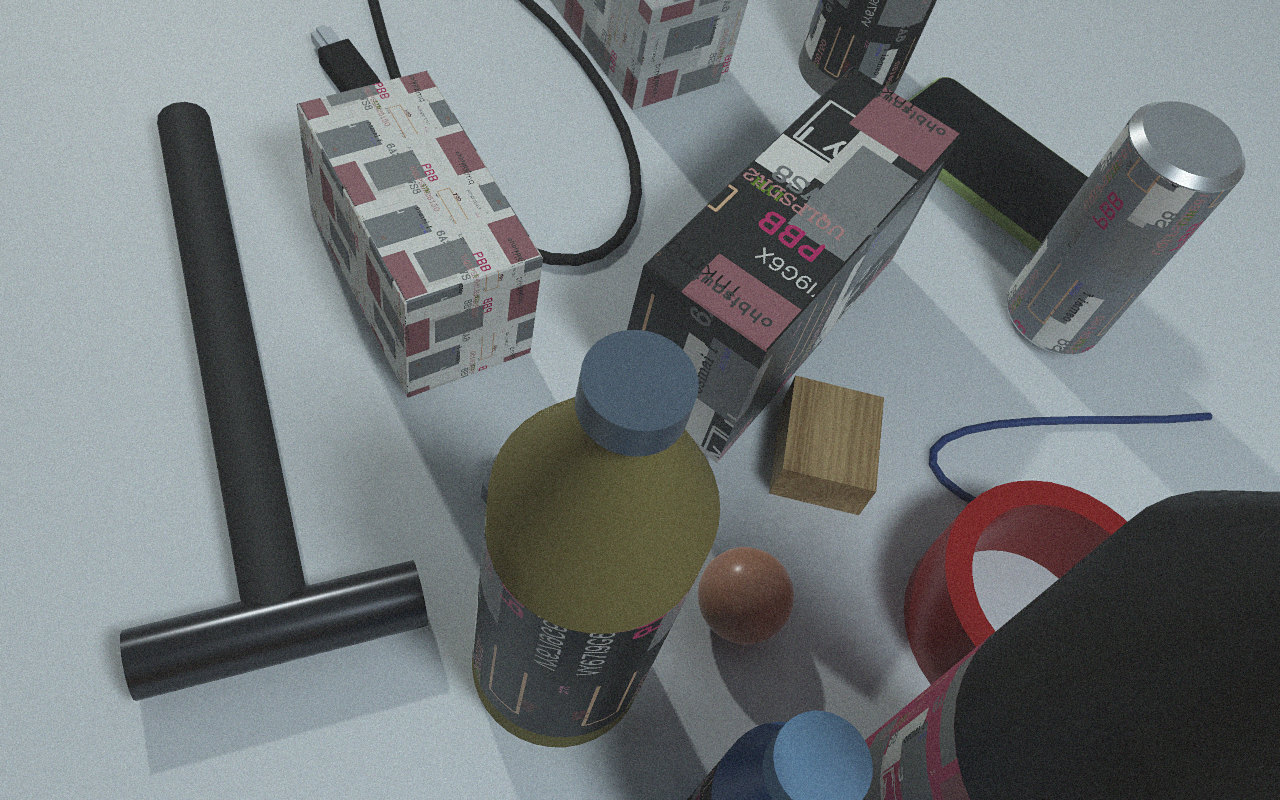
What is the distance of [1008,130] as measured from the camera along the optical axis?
66.7 centimetres

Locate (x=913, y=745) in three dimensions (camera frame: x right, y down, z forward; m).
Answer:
(0.082, 0.104, 0.343)

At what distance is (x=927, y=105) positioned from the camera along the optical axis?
26.25 inches

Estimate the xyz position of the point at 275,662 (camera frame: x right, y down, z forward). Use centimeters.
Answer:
(-13.9, 10.0, 43.4)

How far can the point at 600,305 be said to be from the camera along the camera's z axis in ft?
1.850

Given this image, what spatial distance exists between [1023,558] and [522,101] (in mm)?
355

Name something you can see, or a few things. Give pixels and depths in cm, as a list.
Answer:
- plug (342, 60): 60.7 cm
- box (789, 249): 47.7 cm

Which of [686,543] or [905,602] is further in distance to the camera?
[905,602]

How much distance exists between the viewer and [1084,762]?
25.3 centimetres

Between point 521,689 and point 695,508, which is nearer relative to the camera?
point 695,508

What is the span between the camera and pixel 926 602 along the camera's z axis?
478 millimetres

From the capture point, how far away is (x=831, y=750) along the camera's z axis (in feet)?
1.099

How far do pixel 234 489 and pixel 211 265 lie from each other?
11.3 cm

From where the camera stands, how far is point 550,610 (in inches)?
13.05

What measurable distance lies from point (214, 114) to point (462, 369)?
0.204 meters

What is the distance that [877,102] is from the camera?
1.751ft

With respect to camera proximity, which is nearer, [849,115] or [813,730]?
[813,730]

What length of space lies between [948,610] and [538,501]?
0.217m
